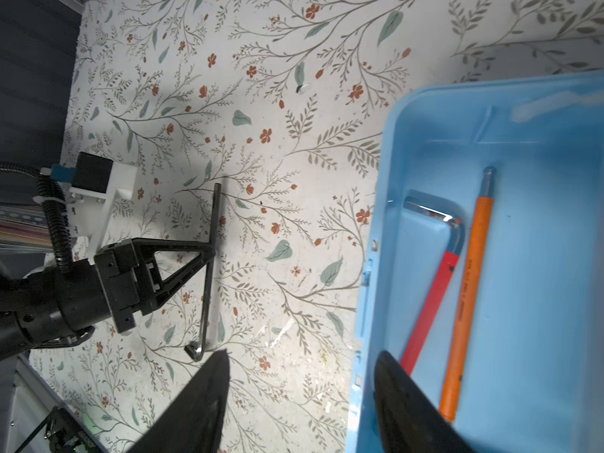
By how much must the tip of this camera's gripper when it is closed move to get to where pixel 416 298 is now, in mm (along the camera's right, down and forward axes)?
(96, 7, 116)

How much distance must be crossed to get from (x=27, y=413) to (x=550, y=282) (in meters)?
0.867

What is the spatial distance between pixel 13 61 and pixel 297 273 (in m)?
0.675

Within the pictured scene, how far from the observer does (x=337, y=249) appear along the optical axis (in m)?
0.247

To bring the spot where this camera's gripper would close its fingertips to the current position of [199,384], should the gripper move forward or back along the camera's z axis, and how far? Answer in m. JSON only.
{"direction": "back", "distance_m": 0.020}

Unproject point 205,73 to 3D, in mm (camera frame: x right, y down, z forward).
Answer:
(-130, -194, 338)

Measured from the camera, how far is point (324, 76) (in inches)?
10.24

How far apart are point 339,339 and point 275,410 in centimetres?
10.6

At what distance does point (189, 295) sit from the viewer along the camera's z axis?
0.334 meters

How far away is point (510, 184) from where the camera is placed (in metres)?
0.186

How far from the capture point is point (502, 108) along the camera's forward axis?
0.148 m

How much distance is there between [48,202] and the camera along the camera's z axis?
0.729 feet

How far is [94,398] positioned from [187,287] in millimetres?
281

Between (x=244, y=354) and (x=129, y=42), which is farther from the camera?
(x=129, y=42)

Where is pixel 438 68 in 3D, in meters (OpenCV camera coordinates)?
(0.116, -0.126, 0.213)

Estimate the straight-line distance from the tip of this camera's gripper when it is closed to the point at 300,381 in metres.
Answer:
0.190

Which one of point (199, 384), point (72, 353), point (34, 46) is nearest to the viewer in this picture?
point (199, 384)

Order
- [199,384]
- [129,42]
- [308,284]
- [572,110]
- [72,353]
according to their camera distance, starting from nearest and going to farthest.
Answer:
[199,384]
[572,110]
[308,284]
[129,42]
[72,353]

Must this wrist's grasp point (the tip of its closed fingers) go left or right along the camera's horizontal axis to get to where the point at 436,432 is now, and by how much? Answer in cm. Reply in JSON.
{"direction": "right", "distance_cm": 3.2}

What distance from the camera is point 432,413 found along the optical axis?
0.064 m

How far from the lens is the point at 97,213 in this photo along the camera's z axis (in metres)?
0.233

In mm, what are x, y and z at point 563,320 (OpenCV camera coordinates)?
(175, 59, 172)

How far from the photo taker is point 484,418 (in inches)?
7.43

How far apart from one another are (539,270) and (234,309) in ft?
0.919

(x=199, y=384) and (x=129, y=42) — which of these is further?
(x=129, y=42)

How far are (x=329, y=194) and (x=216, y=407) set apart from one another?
0.198 metres

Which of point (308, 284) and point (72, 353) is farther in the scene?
point (72, 353)
